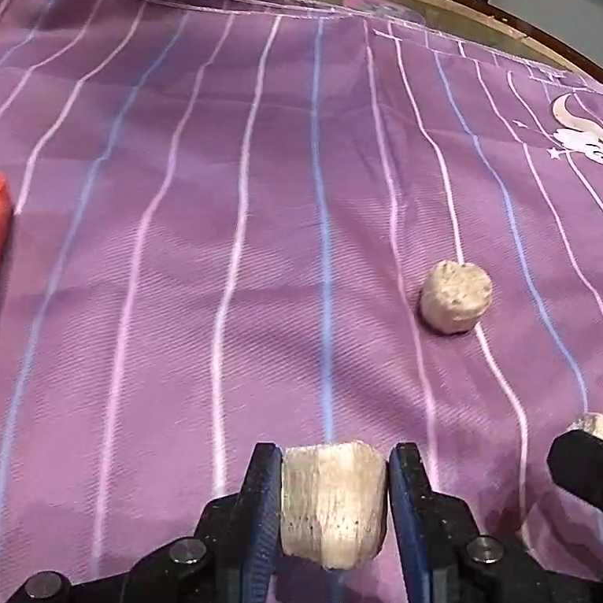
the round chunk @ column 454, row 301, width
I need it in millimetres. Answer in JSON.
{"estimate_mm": 33}

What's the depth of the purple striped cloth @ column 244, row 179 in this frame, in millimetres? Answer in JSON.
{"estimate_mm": 256}

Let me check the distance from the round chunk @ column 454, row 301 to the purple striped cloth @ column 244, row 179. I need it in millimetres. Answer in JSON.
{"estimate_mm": 133}

